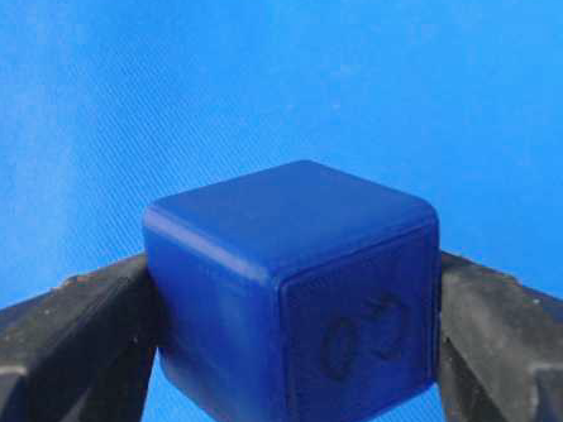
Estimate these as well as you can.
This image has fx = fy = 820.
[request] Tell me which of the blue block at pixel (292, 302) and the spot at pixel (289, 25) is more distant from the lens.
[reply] The spot at pixel (289, 25).
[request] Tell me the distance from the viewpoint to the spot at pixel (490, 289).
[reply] 122 mm.
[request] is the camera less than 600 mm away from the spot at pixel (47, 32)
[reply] Yes.
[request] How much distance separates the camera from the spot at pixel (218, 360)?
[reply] 132 mm.
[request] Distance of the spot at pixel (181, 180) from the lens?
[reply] 246 mm.
